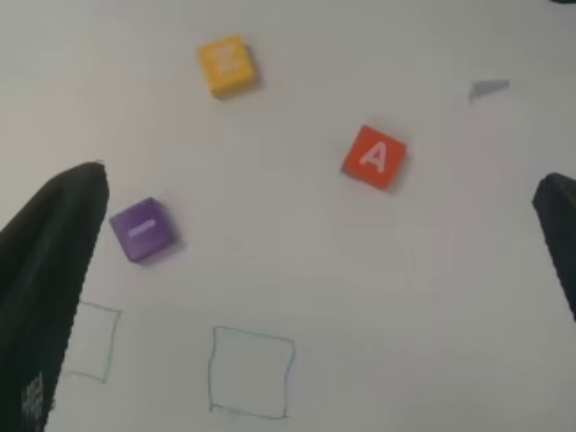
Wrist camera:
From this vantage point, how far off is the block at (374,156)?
Roughly 35.6 cm.

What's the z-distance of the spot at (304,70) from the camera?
Maybe 37.9 cm.

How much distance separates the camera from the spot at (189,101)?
About 37.5 cm from the camera.

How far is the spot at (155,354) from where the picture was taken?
The depth is 35.4 cm.

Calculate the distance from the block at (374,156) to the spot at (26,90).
approx 22.9 cm

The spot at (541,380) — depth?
That's 35.4 cm.

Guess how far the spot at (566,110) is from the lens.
37.7 cm, roughly.

